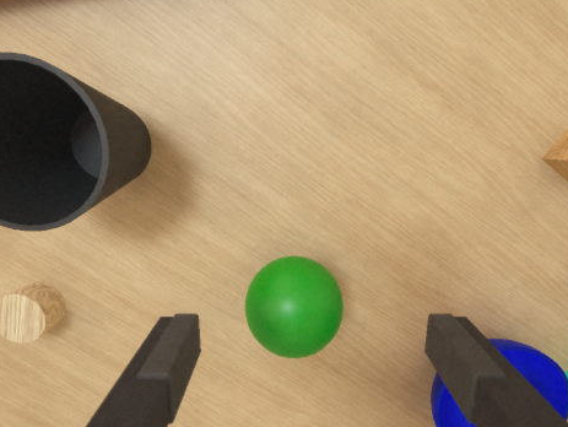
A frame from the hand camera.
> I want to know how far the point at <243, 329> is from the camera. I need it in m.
0.276 meters.
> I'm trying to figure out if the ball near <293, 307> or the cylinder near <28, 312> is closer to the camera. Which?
The ball.
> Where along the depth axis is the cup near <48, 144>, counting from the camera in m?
0.224 meters.
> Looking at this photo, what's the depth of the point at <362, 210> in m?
0.255 meters.
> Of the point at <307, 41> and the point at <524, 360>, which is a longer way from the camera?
The point at <524, 360>.
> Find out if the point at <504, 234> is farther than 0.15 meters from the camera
Yes.
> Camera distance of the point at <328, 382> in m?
0.286 meters.
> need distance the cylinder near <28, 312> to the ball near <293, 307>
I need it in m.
0.193 meters.
